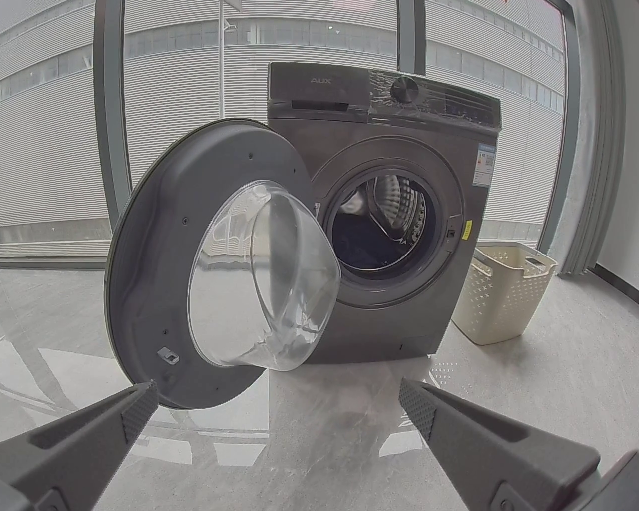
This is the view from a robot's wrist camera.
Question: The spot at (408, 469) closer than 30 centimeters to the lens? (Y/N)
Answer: N

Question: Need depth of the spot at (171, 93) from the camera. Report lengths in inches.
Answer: Around 39.1 inches.

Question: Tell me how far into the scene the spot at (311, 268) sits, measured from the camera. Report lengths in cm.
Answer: Somewhere near 43.2 centimeters.

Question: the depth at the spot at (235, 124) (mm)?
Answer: Looks like 287 millimeters.

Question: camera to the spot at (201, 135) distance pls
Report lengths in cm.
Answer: Approximately 24.3 centimeters.

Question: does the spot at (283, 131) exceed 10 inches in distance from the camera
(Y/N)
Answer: Y

